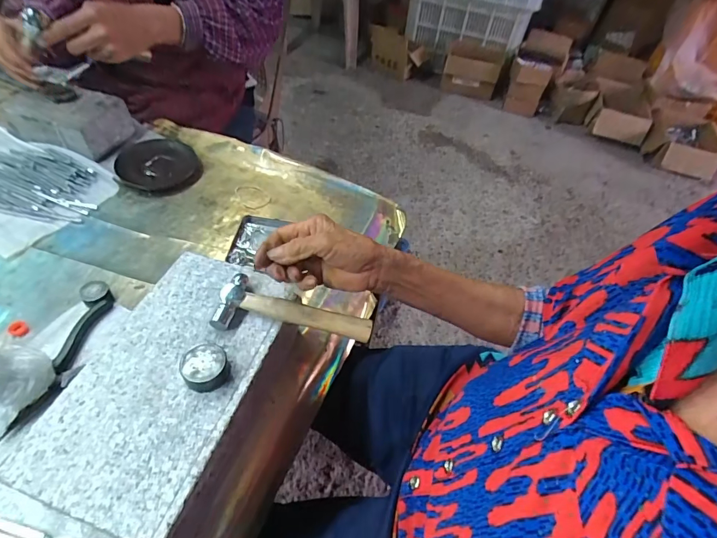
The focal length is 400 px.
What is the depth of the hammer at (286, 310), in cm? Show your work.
Edges: (220, 290), (372, 330)
Actual size across the view ≈ 15.4 cm
Size in pixels = √((372 − 220)² + (330 − 290)²) = 157 px
Depth = focal length × actual size ÷ size in pixels = 400 × 15.4 ÷ 157 = 39.2 cm
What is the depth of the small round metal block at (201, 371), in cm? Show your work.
Edges: (179, 367), (230, 367)
Actual size across the view ≈ 4.5 cm
Size in pixels = 230 − 179 = 51 px
Depth = focal length × actual size ÷ size in pixels = 400 × 4.5 ÷ 51 = 35.3 cm
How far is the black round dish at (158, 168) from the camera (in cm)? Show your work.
Edges: (116, 174), (199, 159)
Actual size across the view ≈ 13.5 cm
Size in pixels = √((199 − 116)² + (174 − 159)²) = 84 px
Depth = focal length × actual size ÷ size in pixels = 400 × 13.5 ÷ 84 = 64.3 cm
